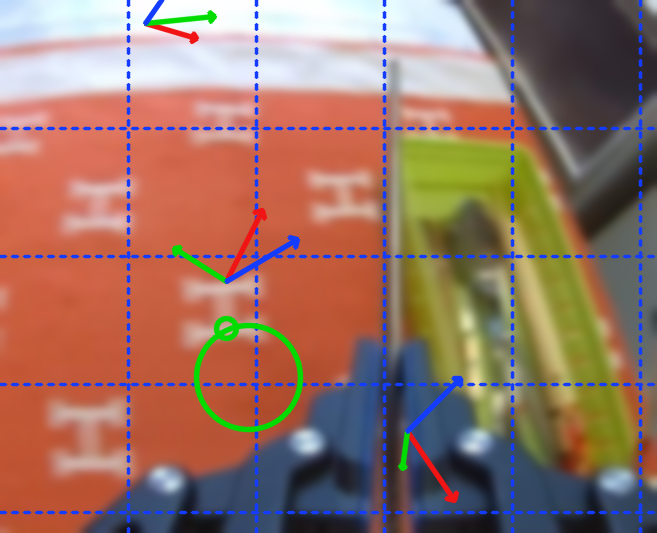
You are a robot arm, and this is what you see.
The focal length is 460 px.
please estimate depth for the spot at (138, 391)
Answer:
Approximately 9.7 inches.
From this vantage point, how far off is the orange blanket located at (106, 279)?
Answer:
Approximately 10.6 inches.
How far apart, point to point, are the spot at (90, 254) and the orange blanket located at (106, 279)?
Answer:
Approximately 0.8 inches.
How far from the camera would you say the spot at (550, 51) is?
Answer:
Approximately 29.1 inches.
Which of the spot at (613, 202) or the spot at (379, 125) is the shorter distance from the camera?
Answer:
The spot at (379, 125).
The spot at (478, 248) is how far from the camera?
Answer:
Approximately 11.9 inches.
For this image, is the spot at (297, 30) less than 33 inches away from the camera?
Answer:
Yes.
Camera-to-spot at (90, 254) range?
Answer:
Approximately 10.8 inches.
